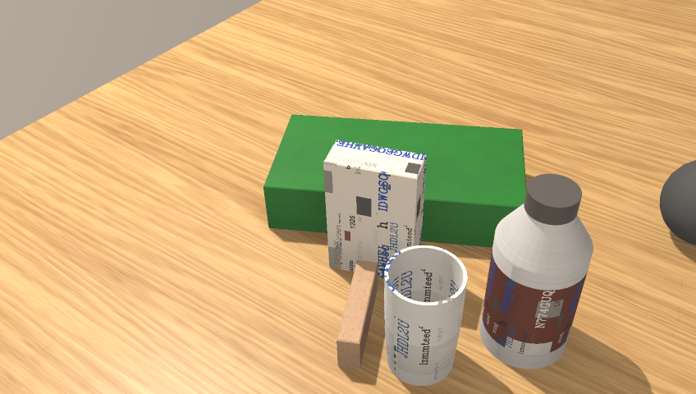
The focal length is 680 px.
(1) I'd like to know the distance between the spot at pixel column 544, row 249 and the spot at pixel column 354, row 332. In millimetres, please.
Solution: 130 millimetres
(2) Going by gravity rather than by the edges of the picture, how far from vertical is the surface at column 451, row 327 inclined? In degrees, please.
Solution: 1 degree
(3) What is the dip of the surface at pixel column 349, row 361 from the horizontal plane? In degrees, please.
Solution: 90 degrees
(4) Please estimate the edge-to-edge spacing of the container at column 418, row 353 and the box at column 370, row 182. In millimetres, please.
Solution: 40 millimetres
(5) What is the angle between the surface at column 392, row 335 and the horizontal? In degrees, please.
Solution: 88 degrees
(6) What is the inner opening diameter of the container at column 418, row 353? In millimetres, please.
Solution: 44 millimetres
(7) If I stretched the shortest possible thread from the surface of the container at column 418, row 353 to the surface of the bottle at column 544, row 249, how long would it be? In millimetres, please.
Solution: 21 millimetres
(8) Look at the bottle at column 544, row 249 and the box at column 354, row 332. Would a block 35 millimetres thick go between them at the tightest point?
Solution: yes
